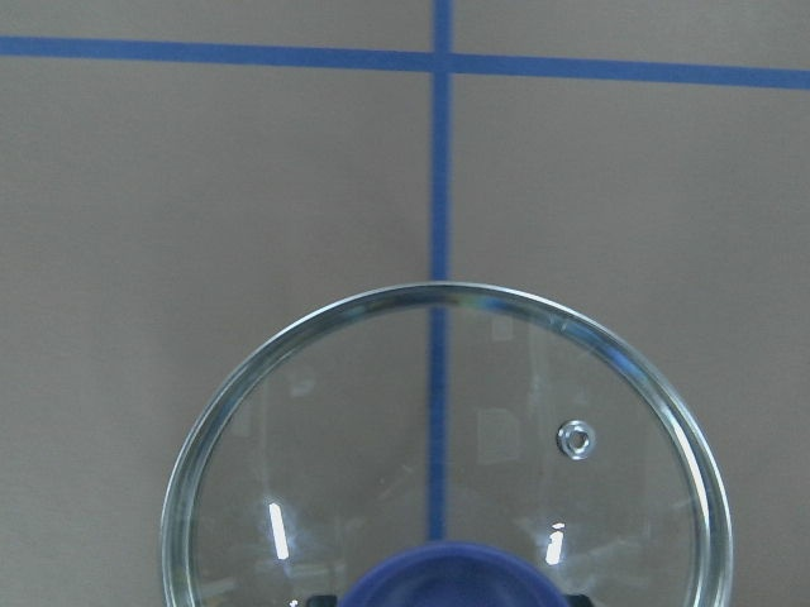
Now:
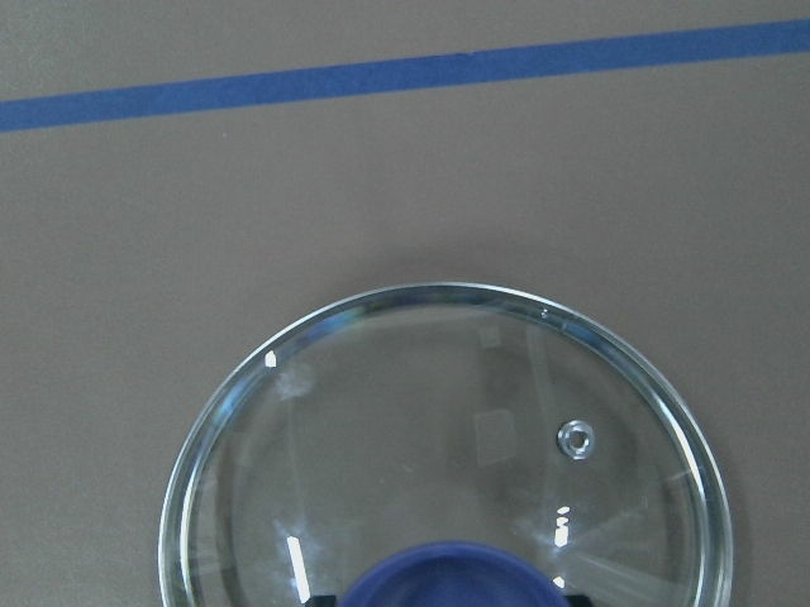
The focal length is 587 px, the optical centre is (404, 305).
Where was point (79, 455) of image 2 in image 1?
out of view
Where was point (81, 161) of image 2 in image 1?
out of view
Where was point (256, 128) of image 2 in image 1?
[15, 66]
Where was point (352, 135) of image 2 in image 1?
[74, 80]
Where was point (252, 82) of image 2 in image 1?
[16, 38]
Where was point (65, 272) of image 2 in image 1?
out of view
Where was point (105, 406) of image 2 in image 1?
out of view
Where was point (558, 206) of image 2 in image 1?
[195, 142]
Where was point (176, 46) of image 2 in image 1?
out of view
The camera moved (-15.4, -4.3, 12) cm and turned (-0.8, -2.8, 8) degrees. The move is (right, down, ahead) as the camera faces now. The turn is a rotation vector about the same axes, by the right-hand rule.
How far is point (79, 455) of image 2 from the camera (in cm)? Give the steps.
In image 1: out of view, so can't triangulate
Estimated depth ~ 19.8 cm
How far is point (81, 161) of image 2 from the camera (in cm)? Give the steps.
In image 1: out of view, so can't triangulate
Estimated depth ~ 19.2 cm
